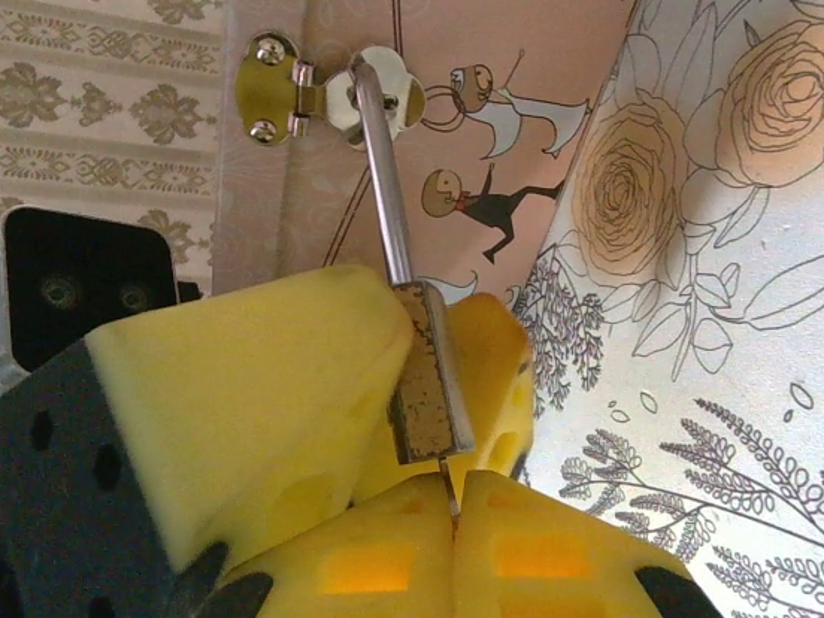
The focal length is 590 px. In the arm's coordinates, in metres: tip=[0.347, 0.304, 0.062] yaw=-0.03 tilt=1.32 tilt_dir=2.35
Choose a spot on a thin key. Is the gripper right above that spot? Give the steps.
Thin key: pixel (450, 490)
Spot straight below the gripper: (452, 505)
Error right in the picture ≈ 0.011 m
Error up in the picture ≈ 0.003 m
Picture right, in the arm's axes = (cos(yaw), sin(yaw)) = (cos(-0.03), sin(-0.03)) = (1.000, -0.030)
Picture up, in the arm's axes = (-sin(yaw), cos(yaw)) = (0.030, 1.000)
Move = error right × picture right + error up × picture up = 0.011 × (1.000, -0.030) + 0.003 × (0.030, 1.000) = (0.011, 0.003) m
New position = tip + move = (0.347, 0.304) + (0.011, 0.003) = (0.358, 0.307) m
Distance to move = √(0.011² + 0.003²) = 0.011 m
Lined up (within 0.02 m)? 0.011 < 0.02, so yes
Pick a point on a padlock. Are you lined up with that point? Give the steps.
Padlock: pixel (430, 373)
Spot straight below the gripper: (452, 505)
Error right in the picture ≈ 0.010 m, ignoring height (the point only appears left of the landing spot because of the viewpoint)
Error up in the picture ≈ 0.019 m
Picture right, in the arm's axes = (cos(yaw), sin(yaw)) = (cos(-0.03), sin(-0.03)) = (1.000, -0.030)
Picture up, in the arm's axes = (-sin(yaw), cos(yaw)) = (0.030, 1.000)
Move = error right × picture right + error up × picture up = 0.010 × (1.000, -0.030) + 0.019 × (0.030, 1.000) = (0.011, 0.019) m
New position = tip + move = (0.347, 0.304) + (0.011, 0.019) = (0.358, 0.323) m
Distance to move = √(0.011² + 0.019²) = 0.022 m
Lined up (within 0.02 m)? 0.022 ≥ 0.02, so no
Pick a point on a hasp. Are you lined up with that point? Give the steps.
Hasp: pixel (385, 70)
Spot straight below the gripper: (452, 505)
Error right in the picture ≈ -0.003 m
Error up in the picture ≈ 0.082 m
Picture right, in the arm's axes = (cos(yaw), sin(yaw)) = (cos(-0.03), sin(-0.03)) = (1.000, -0.030)
Picture up, in the arm's axes = (-sin(yaw), cos(yaw)) = (0.030, 1.000)
Move = error right × picture right + error up × picture up = -0.003 × (1.000, -0.030) + 0.082 × (0.030, 1.000) = (-0.001, 0.082) m
New position = tip + move = (0.347, 0.304) + (-0.001, 0.082) = (0.346, 0.386) m
Distance to move = √((-0.001)² + 0.082²) = 0.082 m
Lined up (within 0.02 m)? 0.082 ≥ 0.02, so no
